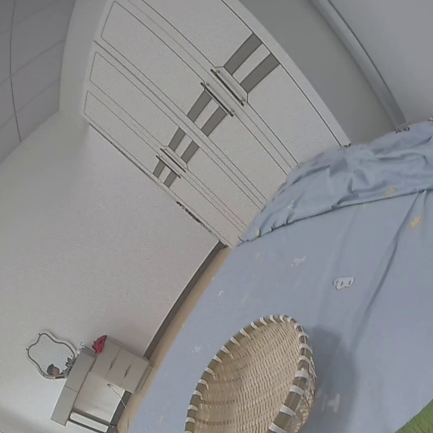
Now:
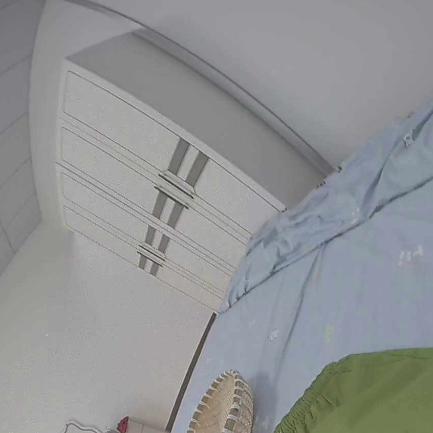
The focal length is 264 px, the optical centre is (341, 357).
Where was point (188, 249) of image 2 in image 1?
[216, 163]
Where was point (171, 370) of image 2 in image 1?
[162, 294]
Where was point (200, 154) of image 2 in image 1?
[270, 57]
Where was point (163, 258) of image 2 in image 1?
[183, 168]
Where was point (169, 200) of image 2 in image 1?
[213, 102]
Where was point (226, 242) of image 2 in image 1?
[265, 165]
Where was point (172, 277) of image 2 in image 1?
[188, 191]
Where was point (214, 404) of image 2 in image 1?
[240, 353]
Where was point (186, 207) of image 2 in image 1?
[230, 114]
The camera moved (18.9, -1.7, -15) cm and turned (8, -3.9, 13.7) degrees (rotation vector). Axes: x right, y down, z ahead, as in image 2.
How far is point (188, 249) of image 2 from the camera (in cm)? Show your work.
In image 1: (216, 163)
Lens distortion: too large to triangulate
Depth ~ 164.5 cm
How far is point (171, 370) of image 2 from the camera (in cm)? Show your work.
In image 1: (162, 294)
Lens distortion: too large to triangulate
Depth ~ 306.2 cm
